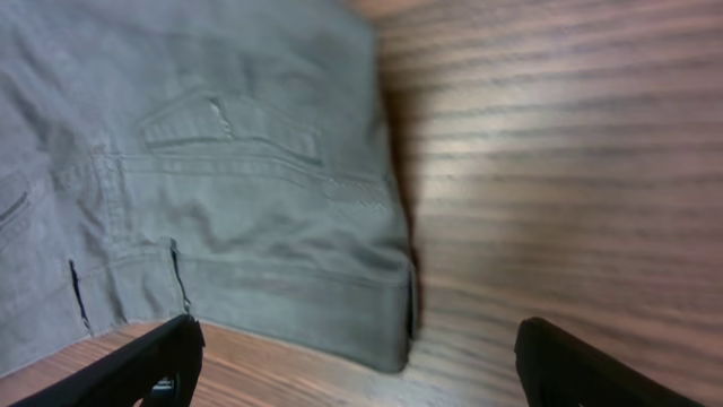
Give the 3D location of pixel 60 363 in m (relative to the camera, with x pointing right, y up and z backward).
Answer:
(-0.223, -0.121, -0.272)

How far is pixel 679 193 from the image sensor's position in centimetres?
12.9

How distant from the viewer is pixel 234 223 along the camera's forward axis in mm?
201

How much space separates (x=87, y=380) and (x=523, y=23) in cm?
17.0

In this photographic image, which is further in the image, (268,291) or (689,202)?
(268,291)

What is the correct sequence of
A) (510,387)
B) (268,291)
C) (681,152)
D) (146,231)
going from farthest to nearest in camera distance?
(146,231)
(268,291)
(510,387)
(681,152)

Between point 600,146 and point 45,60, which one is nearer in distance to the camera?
point 600,146

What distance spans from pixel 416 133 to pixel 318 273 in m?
0.080

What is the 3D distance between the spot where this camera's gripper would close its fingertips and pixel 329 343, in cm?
9.0

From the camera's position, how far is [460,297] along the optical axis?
0.160m

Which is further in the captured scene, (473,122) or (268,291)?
(268,291)

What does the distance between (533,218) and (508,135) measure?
3.5cm

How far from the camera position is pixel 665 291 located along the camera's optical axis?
13.2 cm

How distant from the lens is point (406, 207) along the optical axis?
0.166 meters

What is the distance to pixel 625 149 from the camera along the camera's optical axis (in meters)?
0.134

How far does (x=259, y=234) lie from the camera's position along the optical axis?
194 mm

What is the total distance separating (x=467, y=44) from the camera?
15.1 centimetres

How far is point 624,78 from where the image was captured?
133 millimetres

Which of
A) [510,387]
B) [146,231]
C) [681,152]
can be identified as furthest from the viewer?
[146,231]

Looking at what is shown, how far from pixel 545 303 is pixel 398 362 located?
0.067 m

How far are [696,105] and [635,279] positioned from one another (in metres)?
0.065

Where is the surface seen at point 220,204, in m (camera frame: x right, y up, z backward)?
(-0.076, -0.001, -0.203)

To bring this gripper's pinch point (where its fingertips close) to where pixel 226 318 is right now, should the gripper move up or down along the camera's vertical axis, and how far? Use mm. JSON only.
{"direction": "down", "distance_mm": 31}

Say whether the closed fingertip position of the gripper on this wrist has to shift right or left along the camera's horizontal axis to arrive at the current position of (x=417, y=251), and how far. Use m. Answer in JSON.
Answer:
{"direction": "right", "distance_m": 0.027}

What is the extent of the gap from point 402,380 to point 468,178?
10.0cm

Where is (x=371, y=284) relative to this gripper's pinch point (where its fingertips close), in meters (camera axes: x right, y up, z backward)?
(0.006, -0.002, -0.070)

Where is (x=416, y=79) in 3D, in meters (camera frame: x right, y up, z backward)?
(0.025, 0.053, -0.160)
